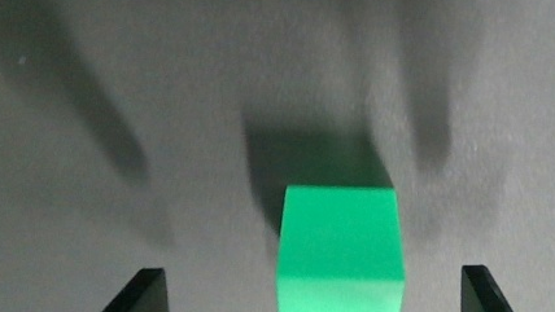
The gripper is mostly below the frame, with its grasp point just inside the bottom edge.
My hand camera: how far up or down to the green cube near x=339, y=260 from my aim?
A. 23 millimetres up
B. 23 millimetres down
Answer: A
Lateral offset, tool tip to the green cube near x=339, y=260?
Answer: 8 millimetres right
